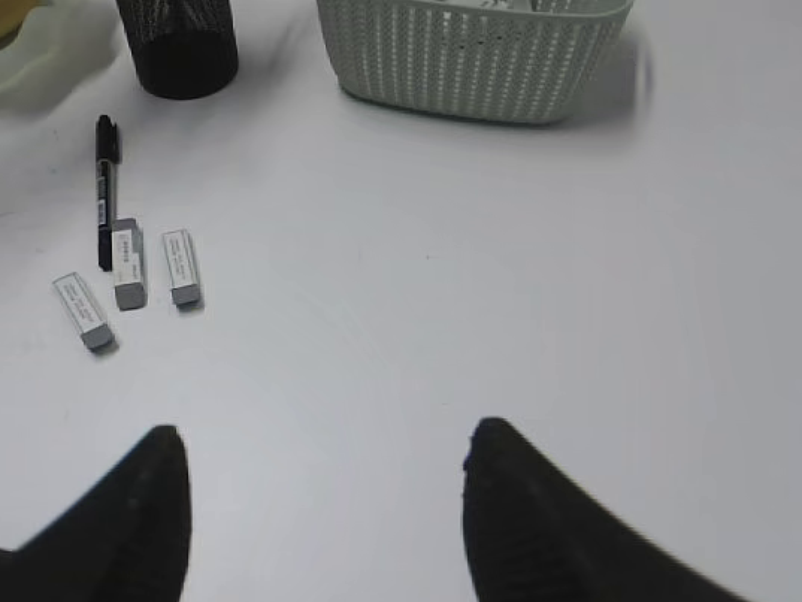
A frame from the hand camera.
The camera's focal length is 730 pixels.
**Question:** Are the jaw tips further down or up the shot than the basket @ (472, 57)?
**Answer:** down

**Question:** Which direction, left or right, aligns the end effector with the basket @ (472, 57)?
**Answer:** right

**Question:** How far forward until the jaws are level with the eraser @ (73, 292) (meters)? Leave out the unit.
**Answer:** 0.292

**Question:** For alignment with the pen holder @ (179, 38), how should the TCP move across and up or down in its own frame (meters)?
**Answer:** left: 0.093, then up: 0.046

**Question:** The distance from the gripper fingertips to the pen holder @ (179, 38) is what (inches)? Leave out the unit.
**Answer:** 17.6

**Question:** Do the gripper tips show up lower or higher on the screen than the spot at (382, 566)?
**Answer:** higher

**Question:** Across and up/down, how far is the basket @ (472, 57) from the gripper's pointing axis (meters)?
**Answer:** right: 0.096, then up: 0.037

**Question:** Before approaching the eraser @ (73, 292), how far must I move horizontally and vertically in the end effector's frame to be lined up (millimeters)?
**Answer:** left: 140, then down: 81

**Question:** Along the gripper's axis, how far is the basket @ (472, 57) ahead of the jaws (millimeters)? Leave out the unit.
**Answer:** 386

